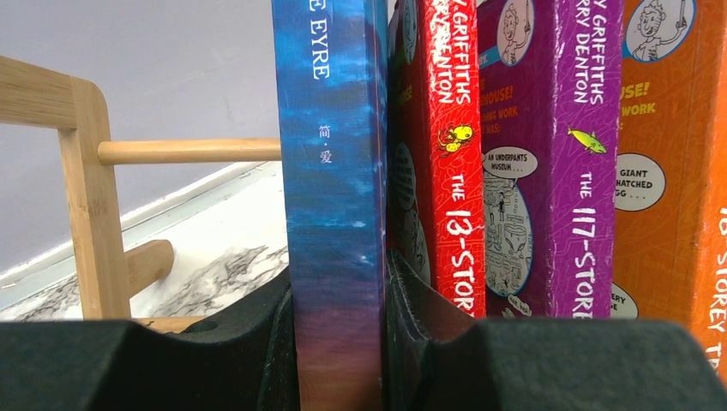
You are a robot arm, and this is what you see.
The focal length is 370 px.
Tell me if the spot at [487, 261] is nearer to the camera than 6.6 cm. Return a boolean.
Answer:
False
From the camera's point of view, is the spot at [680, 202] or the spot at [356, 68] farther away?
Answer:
The spot at [680, 202].
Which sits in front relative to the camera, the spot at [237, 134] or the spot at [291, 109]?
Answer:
The spot at [291, 109].
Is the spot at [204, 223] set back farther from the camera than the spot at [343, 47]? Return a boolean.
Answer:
True
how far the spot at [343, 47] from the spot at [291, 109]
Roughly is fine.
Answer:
2 cm.
